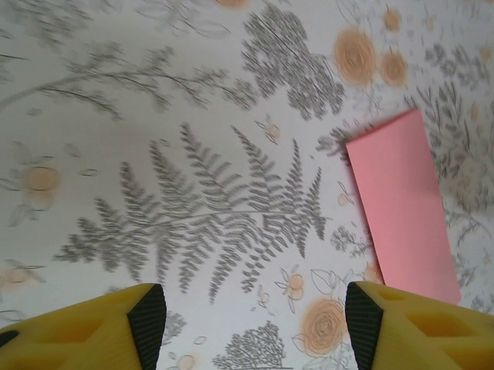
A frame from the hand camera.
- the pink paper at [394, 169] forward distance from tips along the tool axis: 15.1 cm.
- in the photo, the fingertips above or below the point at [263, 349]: Above.
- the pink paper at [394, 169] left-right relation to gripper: Right.
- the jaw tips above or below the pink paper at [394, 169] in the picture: Below.
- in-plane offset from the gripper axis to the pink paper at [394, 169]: Right: 11.3 cm / down: 2.1 cm.
